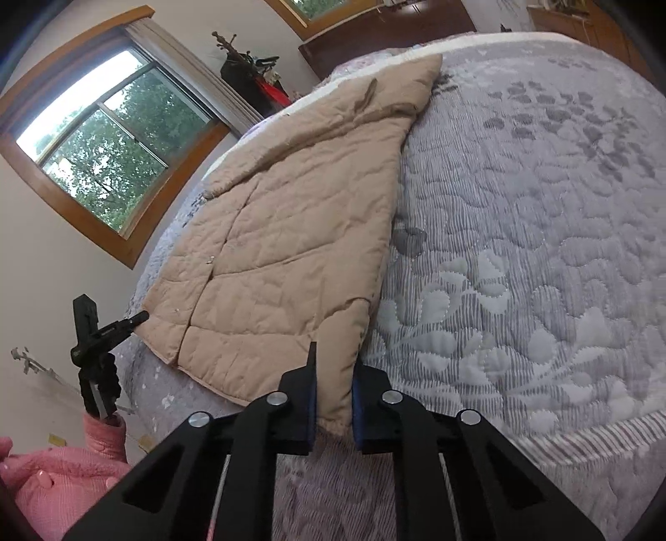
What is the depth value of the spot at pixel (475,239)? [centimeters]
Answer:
14.0 cm
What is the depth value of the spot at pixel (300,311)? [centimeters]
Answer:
16.8 cm
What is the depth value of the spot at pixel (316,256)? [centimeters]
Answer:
18.5 cm
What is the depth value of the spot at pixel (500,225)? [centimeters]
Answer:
13.3 cm
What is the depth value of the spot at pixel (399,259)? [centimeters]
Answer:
17.0 cm
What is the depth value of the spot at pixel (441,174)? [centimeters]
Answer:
18.1 cm
